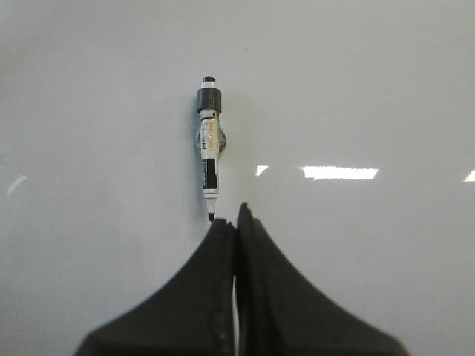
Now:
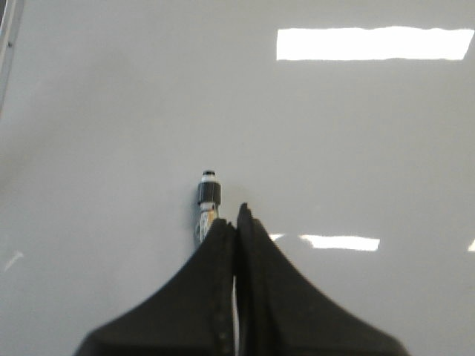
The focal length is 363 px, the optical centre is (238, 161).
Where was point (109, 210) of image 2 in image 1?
[103, 117]
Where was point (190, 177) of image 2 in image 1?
[188, 84]
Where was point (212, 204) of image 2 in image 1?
[213, 111]
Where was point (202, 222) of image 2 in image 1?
[202, 130]
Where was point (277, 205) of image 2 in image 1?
[282, 114]
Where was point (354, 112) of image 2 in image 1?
[371, 11]
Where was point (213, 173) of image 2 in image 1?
[213, 79]
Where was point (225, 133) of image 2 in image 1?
[226, 35]
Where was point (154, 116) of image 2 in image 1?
[147, 14]
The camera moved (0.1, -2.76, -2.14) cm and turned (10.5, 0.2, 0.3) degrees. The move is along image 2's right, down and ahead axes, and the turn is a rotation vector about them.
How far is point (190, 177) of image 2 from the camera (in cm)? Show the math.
Same point in image 1: (188, 84)
Lens distortion: small
Corrected for the turn = (188, 84) rotated by (-10.5, -0.2, -0.3) degrees = (188, 152)
Parallax in y = 152 - 177 = -25 px
Pixels from centre = 152 - 161 = -9 px
Depth = (focal length × move down - pixels from centre × move ahead) / parallax = (363 × (-2.76) - (-9) × (-2.14)) / (-25) = (-1001.88 - 19.26) / (-25) = -1021.14 / (-25) = 40.8 cm
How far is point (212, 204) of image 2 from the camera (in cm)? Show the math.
Same point in image 1: (213, 111)
Lens distortion: small
Corrected for the turn = (213, 111) rotated by (-10.5, -0.2, -0.3) degrees = (212, 178)
Parallax in y = 178 - 204 = -26 px
Pixels from centre = 178 - 161 = 17 px
Depth = (focal length × move down - pixels from centre × move ahead) / parallax = (363 × (-2.76) - 17 × (-2.14)) / (-26) = (-1001.88 - (-36.38)) / (-26) = -965.5 / (-26) = 37.1 cm
